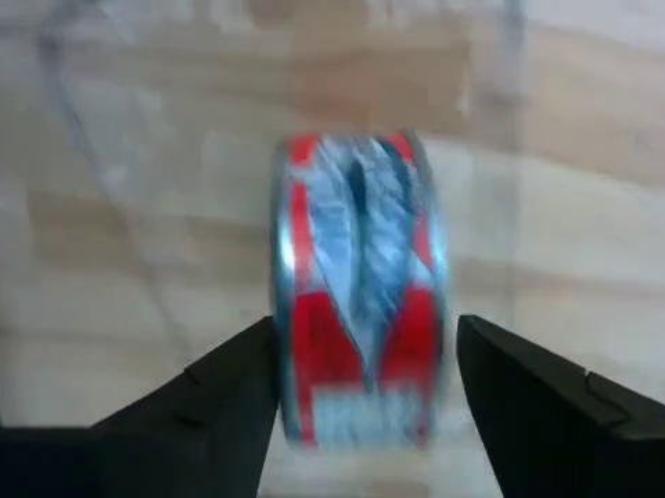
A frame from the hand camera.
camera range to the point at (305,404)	9.2 cm.
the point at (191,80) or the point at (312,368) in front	The point at (312,368).
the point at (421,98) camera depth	15.0 cm.
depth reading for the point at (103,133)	15.1 cm.
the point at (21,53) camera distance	13.7 cm.
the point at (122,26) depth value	13.4 cm.
